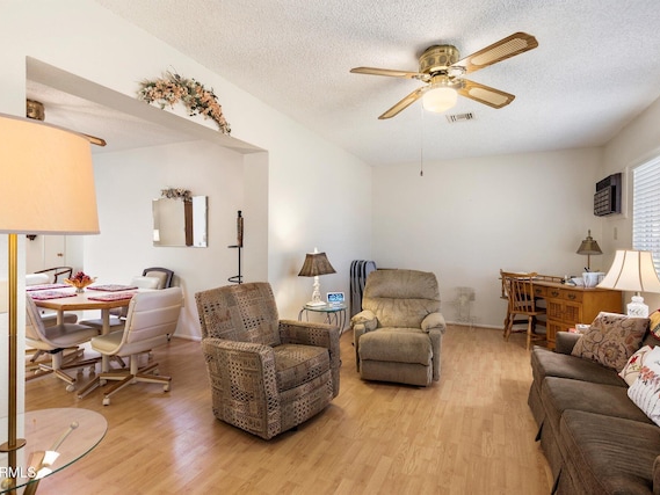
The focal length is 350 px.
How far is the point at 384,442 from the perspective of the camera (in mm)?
2306

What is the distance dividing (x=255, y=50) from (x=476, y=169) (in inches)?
163

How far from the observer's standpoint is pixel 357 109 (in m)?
3.50

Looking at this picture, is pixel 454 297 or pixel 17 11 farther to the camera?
pixel 454 297

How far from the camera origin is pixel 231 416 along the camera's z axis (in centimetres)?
239

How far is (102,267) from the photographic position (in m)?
5.32

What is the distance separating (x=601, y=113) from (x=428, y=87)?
7.72 feet

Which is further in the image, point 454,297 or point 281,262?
point 454,297

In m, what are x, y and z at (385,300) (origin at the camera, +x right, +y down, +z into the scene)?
(0.60, 0.58, 3.82)

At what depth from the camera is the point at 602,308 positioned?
3.90 metres

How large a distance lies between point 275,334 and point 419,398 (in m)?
1.32

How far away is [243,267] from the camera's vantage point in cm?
391

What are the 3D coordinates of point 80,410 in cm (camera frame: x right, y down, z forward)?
(-99, 65, 138)

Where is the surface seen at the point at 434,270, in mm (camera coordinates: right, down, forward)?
(1699, 379, 5783)

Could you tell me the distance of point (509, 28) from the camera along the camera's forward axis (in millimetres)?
2170

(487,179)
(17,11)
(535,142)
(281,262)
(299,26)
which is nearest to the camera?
(17,11)

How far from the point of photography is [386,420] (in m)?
2.60

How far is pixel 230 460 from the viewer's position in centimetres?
209

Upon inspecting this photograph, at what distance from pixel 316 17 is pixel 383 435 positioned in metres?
2.68

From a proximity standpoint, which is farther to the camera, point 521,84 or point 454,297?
point 454,297

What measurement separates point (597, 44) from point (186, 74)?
2.79m

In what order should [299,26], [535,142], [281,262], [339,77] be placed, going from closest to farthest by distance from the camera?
[299,26] < [339,77] < [281,262] < [535,142]

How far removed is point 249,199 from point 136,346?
1.66m
